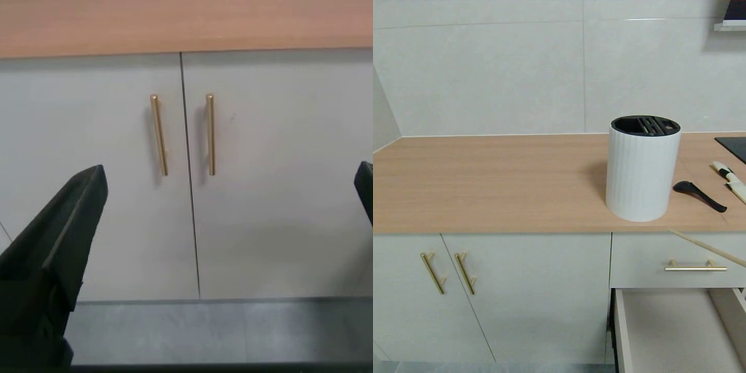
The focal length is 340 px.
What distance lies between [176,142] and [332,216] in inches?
13.62

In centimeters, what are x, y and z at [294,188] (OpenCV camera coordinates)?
(19.4, 0.3, 58.8)

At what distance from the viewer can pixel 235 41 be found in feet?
1.337

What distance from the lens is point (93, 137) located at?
20.71 inches

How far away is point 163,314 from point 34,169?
54.7cm

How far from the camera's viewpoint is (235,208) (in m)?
0.625

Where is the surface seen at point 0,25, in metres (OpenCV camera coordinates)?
(-0.253, -0.219, 0.461)

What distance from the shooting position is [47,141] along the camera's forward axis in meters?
0.534

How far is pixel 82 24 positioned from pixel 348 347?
3.003 ft

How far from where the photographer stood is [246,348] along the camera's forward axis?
2.731 ft

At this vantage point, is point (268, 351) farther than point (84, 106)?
Yes

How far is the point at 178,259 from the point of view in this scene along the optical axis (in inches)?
28.68

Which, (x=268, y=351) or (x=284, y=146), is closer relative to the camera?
(x=284, y=146)

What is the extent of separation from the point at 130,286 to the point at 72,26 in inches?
22.62

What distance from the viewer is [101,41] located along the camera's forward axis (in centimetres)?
41.8

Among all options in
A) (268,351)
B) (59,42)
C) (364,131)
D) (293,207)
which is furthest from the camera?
(268,351)

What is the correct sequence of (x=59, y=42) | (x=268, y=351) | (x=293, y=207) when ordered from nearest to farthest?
1. (x=59, y=42)
2. (x=293, y=207)
3. (x=268, y=351)

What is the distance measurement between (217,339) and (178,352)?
10.4 centimetres

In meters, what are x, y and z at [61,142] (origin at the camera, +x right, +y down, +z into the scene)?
(-0.198, -0.069, 0.534)

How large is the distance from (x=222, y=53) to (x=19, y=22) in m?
0.285

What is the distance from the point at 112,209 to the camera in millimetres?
631

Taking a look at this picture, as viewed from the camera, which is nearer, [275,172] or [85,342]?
[275,172]

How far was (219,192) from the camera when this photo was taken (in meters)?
0.598
